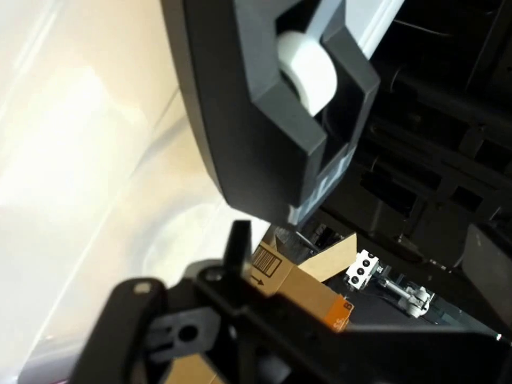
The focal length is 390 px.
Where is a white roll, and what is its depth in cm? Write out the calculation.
Pixel: (307, 67)
Edges: (285, 32), (329, 101)
Size in pixels = √((329 - 285)² + (101 - 32)²) = 82 px
Actual size ≈ 3.5 cm
Depth = focal length × actual size / size in pixels = 390 × 3.5 / 82 = 16.6 cm
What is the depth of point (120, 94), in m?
0.157
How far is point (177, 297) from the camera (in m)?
0.110
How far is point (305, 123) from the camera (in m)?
0.153
